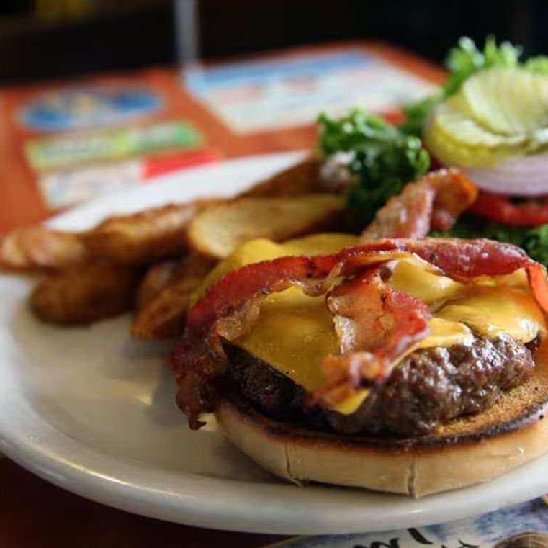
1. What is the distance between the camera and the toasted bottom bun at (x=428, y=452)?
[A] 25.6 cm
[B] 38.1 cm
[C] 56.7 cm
B
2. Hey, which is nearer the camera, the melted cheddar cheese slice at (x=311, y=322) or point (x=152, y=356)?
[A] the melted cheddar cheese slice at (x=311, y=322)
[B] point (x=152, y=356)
A
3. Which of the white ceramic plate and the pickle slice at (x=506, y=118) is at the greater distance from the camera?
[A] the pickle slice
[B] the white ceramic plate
A
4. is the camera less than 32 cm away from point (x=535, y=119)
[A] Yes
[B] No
B
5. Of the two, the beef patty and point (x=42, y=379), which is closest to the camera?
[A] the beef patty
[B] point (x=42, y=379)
A
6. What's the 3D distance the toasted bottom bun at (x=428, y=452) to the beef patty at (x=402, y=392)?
1.9 cm
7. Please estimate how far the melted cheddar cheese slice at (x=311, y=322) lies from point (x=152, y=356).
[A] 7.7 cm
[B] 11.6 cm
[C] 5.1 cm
B
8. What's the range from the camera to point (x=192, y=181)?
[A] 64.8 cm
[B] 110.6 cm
A
